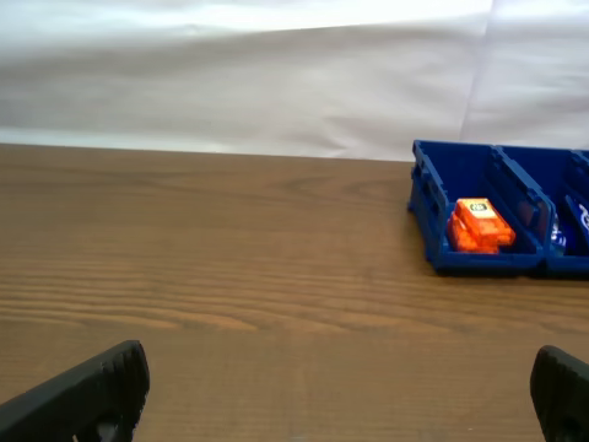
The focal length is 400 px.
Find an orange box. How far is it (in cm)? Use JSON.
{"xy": [491, 232], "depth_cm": 37.7}
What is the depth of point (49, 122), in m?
0.567
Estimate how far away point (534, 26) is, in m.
0.506
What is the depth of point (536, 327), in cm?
33.8
